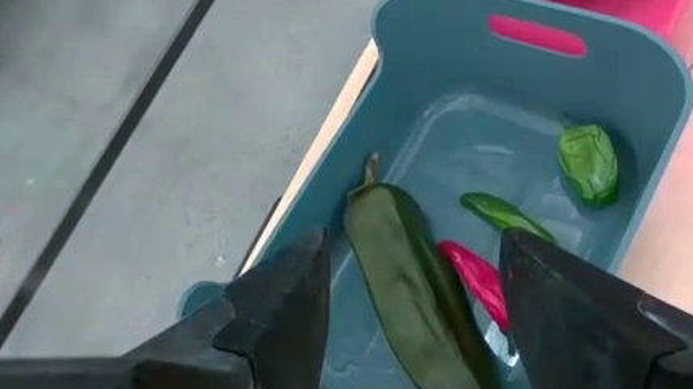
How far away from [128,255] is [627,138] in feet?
4.68

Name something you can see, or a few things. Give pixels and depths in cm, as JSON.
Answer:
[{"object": "small red chili", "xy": [480, 278], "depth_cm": 24.8}, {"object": "dark green vegetable", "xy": [420, 304], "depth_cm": 23.3}]

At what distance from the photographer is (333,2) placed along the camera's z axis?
1.51 metres

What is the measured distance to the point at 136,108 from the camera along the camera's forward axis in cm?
166.6

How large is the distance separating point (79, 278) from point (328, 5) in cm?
104.5

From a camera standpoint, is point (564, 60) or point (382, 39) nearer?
point (564, 60)

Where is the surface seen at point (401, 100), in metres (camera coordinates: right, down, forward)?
(0.030, -0.051, 0.281)

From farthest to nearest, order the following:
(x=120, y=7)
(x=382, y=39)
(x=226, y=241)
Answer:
(x=120, y=7) → (x=226, y=241) → (x=382, y=39)

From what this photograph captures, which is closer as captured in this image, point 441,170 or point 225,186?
point 441,170

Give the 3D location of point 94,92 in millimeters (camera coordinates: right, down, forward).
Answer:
(-852, -346, 1779)

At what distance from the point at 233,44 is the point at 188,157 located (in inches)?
15.12

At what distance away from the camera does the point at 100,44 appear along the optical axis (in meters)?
1.87

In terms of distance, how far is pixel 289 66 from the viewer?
1.48 metres

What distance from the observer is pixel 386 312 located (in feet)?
0.78

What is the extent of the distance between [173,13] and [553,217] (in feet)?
5.87

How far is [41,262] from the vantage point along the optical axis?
5.183 ft

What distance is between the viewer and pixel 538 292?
86mm

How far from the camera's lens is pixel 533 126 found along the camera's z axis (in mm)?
272
